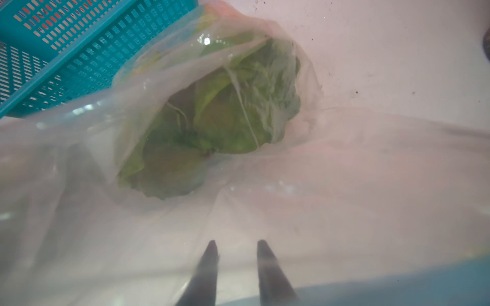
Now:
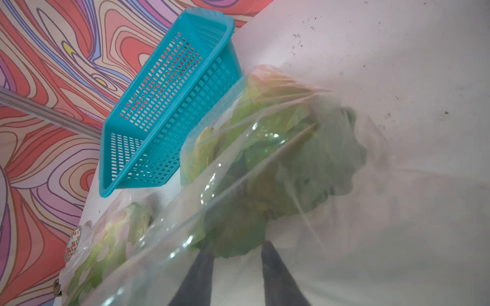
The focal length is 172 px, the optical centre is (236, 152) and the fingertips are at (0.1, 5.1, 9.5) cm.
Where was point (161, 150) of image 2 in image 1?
[84, 78]
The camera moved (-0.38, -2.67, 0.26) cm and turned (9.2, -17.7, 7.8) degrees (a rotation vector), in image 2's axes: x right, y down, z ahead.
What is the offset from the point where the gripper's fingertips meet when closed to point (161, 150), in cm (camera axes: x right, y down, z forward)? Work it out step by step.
Same point in image 1: (84, 78)
Lens distortion: small, but non-square pixels can throw off triangulation
Estimated depth: about 30.8 cm
Right of the camera = (x - centre x) * depth / focal length = (161 - 236) * 30.8 / 172 = -13.4 cm
Down from the camera = (y - centre y) * depth / focal length = (150 - 152) * 30.8 / 172 = -0.4 cm
Offset = (right, down, depth) - fingertips = (-13.4, -0.4, 30.8) - (0.1, 5.1, 9.5) = (-13.5, -5.5, 21.3) cm
If I closed now, would that point be between the fingertips? no
